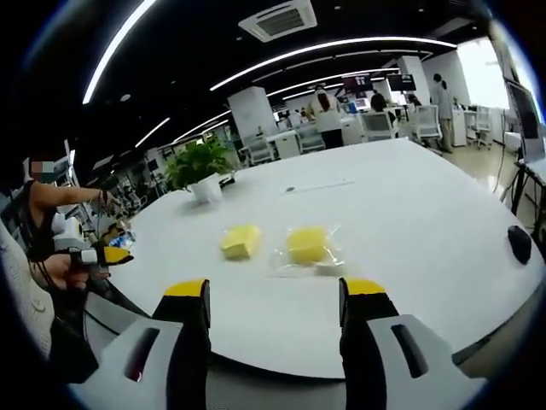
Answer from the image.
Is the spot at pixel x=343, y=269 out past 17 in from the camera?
No.
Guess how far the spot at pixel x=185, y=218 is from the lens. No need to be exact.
32 in.
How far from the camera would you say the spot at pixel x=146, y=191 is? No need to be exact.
190 in.
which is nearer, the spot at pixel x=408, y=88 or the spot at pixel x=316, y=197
The spot at pixel x=316, y=197.
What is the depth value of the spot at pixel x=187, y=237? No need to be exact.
24 in.
